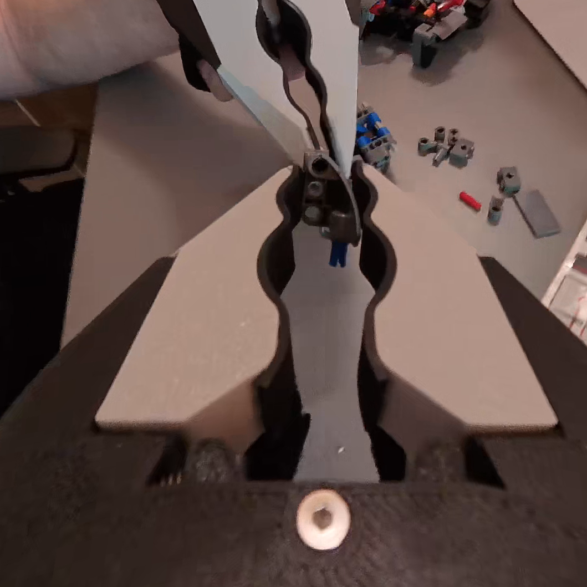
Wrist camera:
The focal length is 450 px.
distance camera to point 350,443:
0.235 m
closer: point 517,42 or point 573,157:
Point 573,157
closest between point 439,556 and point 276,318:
Point 439,556
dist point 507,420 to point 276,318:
0.039 m
